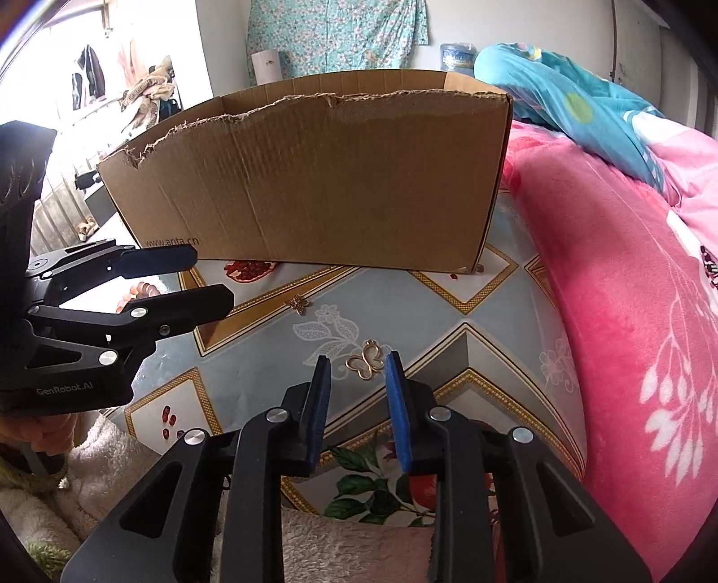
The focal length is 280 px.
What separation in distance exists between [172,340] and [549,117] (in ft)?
1.88

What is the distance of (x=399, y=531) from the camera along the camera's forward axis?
0.268 feet

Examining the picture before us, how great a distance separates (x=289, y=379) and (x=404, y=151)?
12.5 centimetres

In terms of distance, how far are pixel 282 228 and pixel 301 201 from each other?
2.6 cm

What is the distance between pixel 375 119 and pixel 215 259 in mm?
165

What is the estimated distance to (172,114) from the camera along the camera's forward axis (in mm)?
1411

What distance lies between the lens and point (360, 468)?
102 mm

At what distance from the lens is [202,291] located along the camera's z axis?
11.1 cm

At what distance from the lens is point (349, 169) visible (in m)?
0.13

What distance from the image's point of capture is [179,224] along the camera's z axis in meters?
0.17

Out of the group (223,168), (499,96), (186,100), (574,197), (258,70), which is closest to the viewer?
(499,96)

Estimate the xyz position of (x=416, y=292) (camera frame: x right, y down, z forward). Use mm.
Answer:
(37, -3, 163)

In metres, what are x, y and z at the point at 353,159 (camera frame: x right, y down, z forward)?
(-0.001, -0.066, 0.122)

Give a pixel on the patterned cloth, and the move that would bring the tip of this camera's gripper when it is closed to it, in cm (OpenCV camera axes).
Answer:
[448, 323], offset (5.0, -2.1, 1.7)

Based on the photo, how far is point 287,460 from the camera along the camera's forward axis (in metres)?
0.06

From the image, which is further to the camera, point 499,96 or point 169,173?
point 169,173

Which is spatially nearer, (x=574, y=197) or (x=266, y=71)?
(x=574, y=197)

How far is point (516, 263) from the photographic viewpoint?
0.569ft
